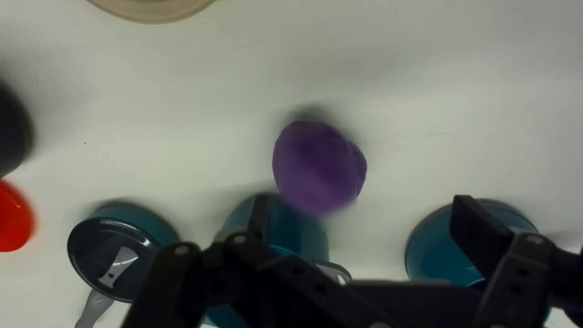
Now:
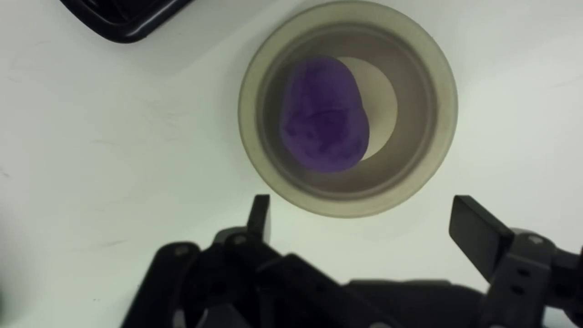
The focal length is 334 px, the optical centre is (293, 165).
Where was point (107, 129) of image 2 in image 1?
out of view
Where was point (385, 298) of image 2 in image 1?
on the gripper
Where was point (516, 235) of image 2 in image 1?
on the gripper
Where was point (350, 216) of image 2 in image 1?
[124, 18]
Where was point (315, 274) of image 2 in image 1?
on the gripper
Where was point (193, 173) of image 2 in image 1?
out of view
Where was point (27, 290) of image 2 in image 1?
out of view
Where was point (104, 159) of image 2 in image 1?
out of view
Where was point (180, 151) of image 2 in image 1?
out of view
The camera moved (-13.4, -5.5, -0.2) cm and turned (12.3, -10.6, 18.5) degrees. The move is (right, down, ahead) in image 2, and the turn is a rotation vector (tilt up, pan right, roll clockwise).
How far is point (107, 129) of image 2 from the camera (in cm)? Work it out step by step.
Same point in image 1: out of view, so can't triangulate
Estimated depth ≈ 31.1 cm
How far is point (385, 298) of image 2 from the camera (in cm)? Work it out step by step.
Same point in image 1: it moves with the camera, so can't triangulate
Estimated depth ≈ 9.0 cm
